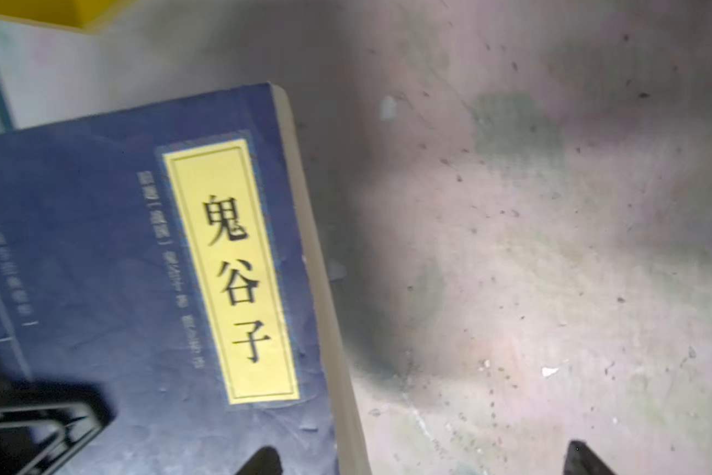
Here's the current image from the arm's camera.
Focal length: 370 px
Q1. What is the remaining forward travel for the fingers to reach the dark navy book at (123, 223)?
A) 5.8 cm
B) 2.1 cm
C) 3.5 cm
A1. A) 5.8 cm

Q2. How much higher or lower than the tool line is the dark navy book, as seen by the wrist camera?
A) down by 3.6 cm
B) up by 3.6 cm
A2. B) up by 3.6 cm

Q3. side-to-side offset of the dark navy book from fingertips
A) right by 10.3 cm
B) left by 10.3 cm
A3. B) left by 10.3 cm

